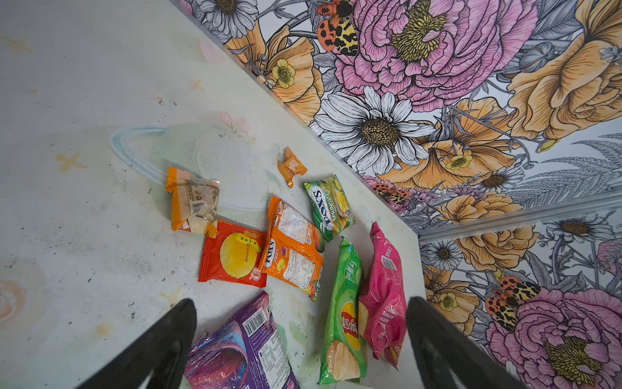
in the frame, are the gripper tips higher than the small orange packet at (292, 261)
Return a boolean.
False.
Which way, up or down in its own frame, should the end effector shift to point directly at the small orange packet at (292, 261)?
Down.
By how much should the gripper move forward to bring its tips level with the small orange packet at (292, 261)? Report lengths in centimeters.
~21.8 cm.
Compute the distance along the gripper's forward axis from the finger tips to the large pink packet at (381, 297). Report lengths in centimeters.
~23.4 cm.
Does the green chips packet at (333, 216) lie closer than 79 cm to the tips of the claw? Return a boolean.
True
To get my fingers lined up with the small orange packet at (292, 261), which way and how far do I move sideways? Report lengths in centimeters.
Left: 1.5 cm.
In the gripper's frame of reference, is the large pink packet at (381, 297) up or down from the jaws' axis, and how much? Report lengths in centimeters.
Down: 29.1 cm.
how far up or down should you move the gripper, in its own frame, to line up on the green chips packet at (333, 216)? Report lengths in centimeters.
Down: 19.4 cm.
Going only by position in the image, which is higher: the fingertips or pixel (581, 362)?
The fingertips.
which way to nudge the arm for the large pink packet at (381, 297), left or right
Right.
